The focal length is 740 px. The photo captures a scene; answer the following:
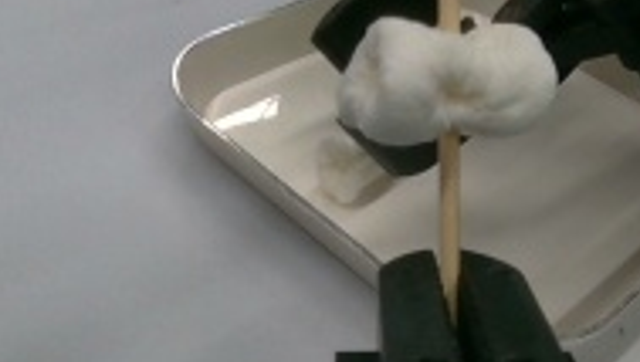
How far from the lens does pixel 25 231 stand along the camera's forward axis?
19.9 cm

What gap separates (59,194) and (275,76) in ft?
0.28

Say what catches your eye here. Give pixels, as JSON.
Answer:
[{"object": "soft white marshmallow", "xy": [445, 79]}, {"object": "thin wooden skewer", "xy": [452, 184]}]

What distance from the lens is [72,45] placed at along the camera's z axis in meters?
0.27

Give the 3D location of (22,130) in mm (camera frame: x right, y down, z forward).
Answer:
(-89, -15, 230)

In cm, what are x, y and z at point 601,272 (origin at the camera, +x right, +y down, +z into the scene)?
(7.9, 2.5, 19.9)

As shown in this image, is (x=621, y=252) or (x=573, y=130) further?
(x=573, y=130)

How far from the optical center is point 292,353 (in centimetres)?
17.5

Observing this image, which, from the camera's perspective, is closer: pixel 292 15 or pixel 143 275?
pixel 143 275

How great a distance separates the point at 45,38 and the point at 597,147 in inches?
7.56

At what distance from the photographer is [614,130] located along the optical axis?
0.25 m

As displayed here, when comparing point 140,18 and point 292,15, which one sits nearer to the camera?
point 292,15

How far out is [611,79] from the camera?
26.8 centimetres

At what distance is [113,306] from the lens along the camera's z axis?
0.597 feet

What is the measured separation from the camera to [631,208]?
0.22 meters

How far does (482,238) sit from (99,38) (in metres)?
0.15

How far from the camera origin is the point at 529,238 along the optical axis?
20.7cm

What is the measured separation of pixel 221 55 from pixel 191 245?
7.2cm
